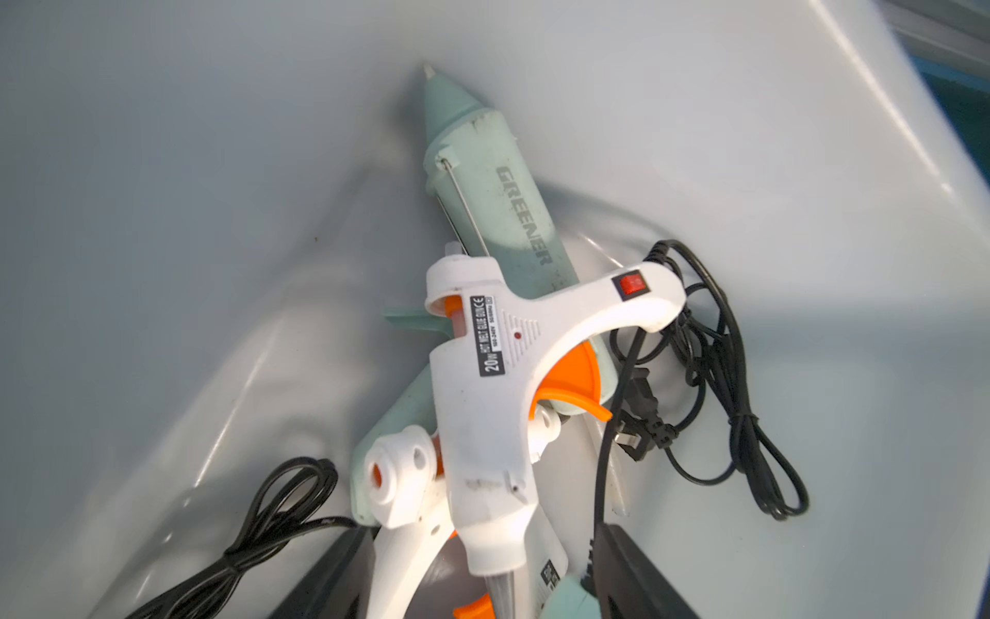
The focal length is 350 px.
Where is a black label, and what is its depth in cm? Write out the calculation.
Location: (489, 335)
Opposite edges: (481, 295), (493, 376)
Apparent size = sqrt((493 - 481)^2 + (376 - 295)^2) = 82 px
Physical size: about 3.0 cm
Distance = focal length * physical size / apparent size = 350 * 3.0 / 82 = 12.8 cm
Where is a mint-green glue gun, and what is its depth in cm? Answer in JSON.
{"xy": [497, 203], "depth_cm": 14.6}
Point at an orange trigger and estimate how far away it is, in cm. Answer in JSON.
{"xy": [571, 378], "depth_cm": 14.1}
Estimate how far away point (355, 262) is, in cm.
16.5
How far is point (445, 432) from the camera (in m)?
0.12
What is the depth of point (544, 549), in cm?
17.4
